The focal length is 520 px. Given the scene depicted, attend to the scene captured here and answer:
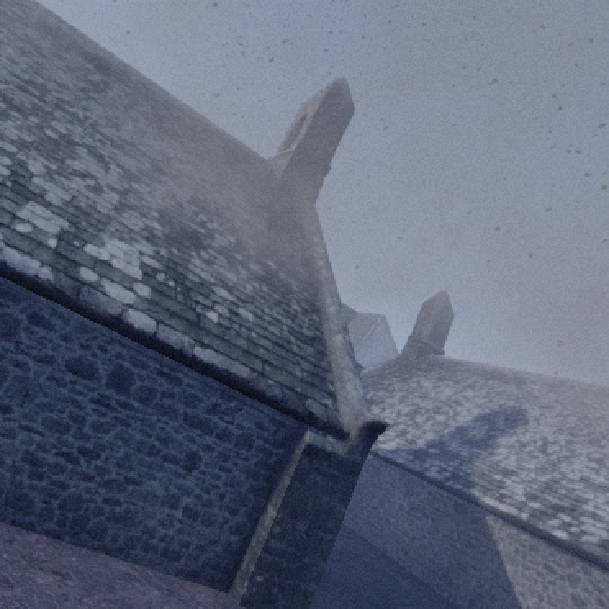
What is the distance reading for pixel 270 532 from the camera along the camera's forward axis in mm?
8671

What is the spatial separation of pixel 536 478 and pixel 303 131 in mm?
13066

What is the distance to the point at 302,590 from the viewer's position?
8997 mm

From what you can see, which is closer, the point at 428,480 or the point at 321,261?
the point at 321,261

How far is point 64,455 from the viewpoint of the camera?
24.5 feet

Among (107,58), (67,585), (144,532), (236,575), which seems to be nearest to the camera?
(67,585)

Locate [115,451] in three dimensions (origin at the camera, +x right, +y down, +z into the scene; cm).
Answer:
(-270, 202, 778)

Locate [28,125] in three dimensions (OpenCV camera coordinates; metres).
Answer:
(-4.95, -3.23, 8.88)

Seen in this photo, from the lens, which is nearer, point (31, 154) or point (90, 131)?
point (31, 154)

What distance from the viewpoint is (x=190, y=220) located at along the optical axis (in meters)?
10.5

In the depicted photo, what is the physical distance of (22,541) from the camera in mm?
6933

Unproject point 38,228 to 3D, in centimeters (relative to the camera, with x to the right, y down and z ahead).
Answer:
(-394, -115, 754)

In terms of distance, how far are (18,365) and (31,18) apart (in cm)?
951

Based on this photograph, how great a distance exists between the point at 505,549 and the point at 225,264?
12026mm

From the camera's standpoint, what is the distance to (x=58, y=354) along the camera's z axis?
732cm

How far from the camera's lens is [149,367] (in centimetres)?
794

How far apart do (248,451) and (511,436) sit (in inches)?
577

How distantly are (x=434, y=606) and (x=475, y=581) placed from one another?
2025 millimetres

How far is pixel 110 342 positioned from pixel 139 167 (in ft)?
14.5

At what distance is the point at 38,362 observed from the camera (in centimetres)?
720

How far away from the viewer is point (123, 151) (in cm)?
1044

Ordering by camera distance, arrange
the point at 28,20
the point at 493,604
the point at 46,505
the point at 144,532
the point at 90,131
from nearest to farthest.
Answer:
the point at 46,505 → the point at 144,532 → the point at 90,131 → the point at 28,20 → the point at 493,604

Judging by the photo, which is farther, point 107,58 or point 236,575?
point 107,58
